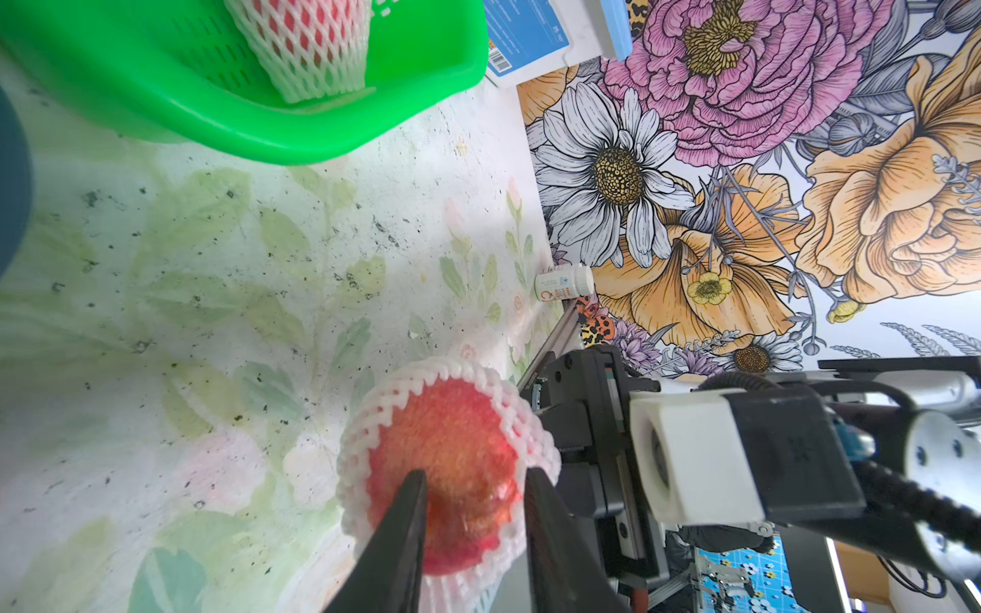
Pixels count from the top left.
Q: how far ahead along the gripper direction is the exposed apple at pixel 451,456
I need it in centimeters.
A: 1.0 cm
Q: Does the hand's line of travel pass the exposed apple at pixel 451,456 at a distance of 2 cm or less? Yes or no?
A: yes
